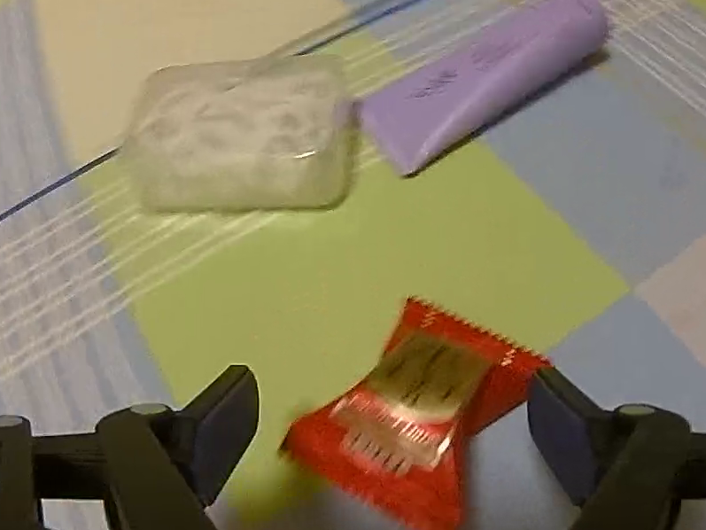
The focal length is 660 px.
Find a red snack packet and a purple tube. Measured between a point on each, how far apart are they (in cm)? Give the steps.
Red snack packet: at (390, 441), depth ≈ 15.5 cm
Purple tube: at (444, 102), depth ≈ 25.0 cm
Difference in the image plane ≈ 10.1 cm
Depth difference = 25.0 − 15.5 = 9.5 cm
Total distance = √(difference in the image plane² + depth difference²) = √(10.1² + 9.5²) = 13.9 cm
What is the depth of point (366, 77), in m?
0.278
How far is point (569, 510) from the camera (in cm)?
17.4
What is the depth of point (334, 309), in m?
0.218
